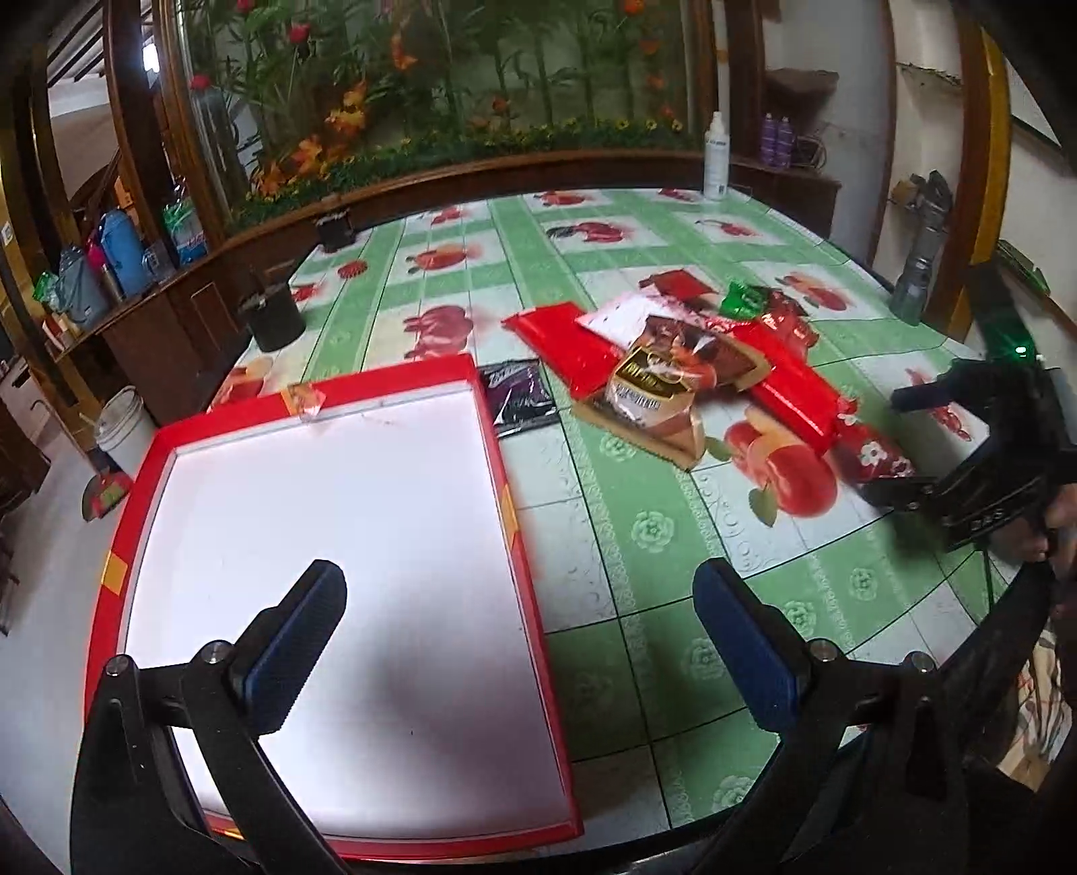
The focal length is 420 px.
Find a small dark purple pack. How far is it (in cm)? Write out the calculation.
Pixel: (517, 396)
Edge pixels: (488, 403), (549, 386)
Apparent span = sqrt((549 - 488)^2 + (403 - 386)^2) = 63 px
True span: about 4.1 cm
Depth = focal length * true span / apparent span = 420 * 4.1 / 63 = 27.3 cm
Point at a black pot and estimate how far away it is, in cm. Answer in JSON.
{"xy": [271, 318], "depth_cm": 34.8}
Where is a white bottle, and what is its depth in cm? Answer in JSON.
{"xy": [715, 155], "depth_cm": 53.8}
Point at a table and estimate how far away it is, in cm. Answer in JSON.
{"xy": [640, 540], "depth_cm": 19.0}
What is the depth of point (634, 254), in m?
0.422
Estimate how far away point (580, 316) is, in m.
0.310
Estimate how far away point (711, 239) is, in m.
0.450
